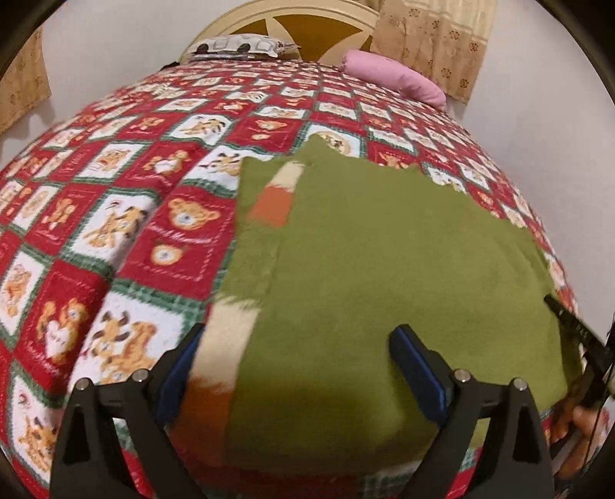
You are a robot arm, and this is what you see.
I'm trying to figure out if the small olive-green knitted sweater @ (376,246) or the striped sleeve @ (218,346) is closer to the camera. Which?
the striped sleeve
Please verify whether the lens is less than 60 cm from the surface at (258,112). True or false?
true
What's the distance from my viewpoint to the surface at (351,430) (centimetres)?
8.3 cm
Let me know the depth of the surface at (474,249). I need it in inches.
7.0 in
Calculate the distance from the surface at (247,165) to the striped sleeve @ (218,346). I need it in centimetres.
15.8 cm
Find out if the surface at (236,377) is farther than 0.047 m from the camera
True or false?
true
